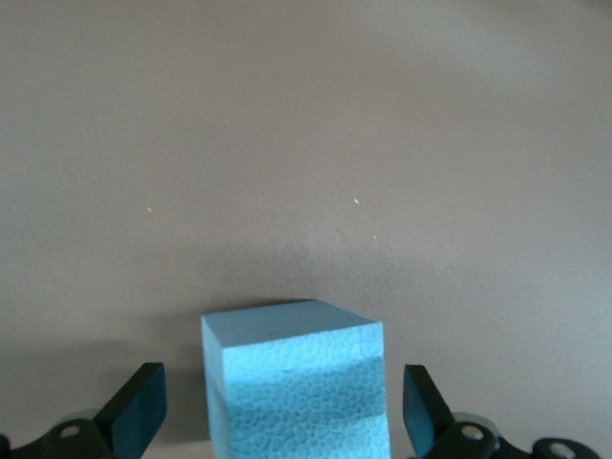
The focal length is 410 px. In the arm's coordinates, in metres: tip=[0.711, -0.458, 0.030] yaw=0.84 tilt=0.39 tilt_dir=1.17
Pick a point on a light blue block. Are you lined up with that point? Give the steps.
Light blue block: at (296, 370)
Going straight down, the gripper lands at: (283, 387)
Offset right in the picture ≈ -0.004 m
Offset up in the picture ≈ 0.015 m
Picture right, in the arm's axes = (cos(yaw), sin(yaw)) = (cos(0.84), sin(0.84)) = (0.667, 0.745)
Picture up, in the arm's axes = (-sin(yaw), cos(yaw)) = (-0.745, 0.667)
Move = offset right × picture right + offset up × picture up = -0.004 × (0.667, 0.745) + 0.015 × (-0.745, 0.667) = (-0.014, 0.007) m
New position = tip + move = (0.711, -0.458) + (-0.014, 0.007) = (0.697, -0.451) m
Length of the move = √((-0.014)² + 0.007²) = 0.016 m
Lined up (within 0.02 m)? 0.016 < 0.02, so yes
